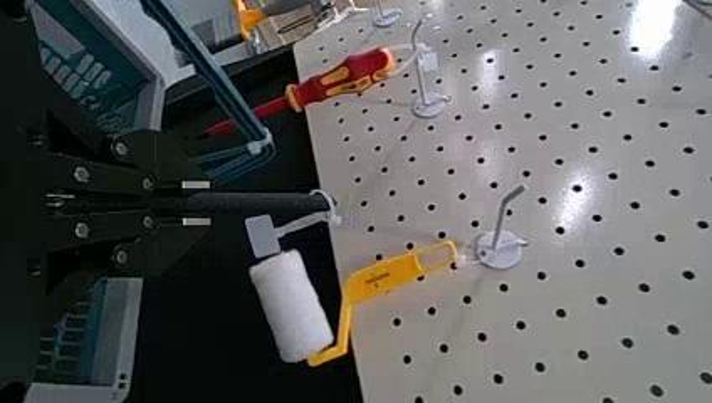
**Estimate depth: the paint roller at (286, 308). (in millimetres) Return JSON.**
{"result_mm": 277}

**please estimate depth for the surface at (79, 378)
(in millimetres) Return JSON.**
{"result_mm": 211}

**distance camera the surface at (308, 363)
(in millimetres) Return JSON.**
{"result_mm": 306}

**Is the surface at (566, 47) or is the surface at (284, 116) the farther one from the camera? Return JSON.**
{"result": "surface at (284, 116)"}

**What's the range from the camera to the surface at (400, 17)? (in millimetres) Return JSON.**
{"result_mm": 472}

